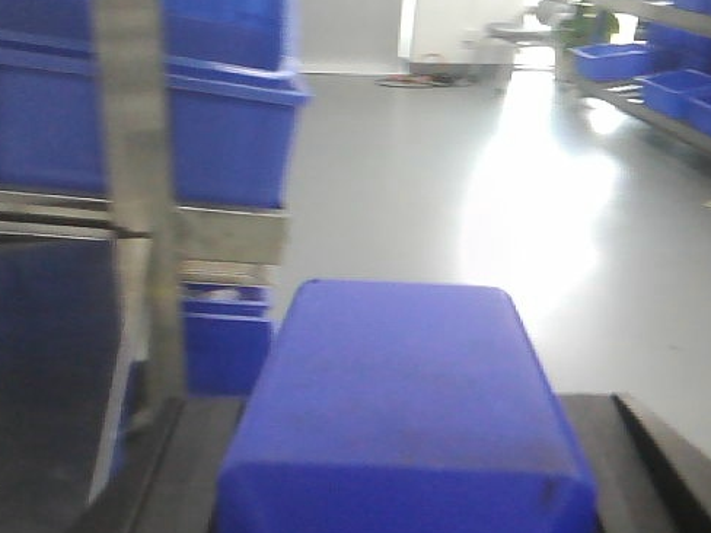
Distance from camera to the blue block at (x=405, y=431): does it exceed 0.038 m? yes
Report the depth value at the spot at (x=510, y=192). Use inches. approx. 118.0 in
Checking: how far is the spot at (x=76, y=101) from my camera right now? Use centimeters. approx. 75.1 cm
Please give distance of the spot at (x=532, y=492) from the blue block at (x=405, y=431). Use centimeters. approx. 1.5 cm
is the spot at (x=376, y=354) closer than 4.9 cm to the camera no
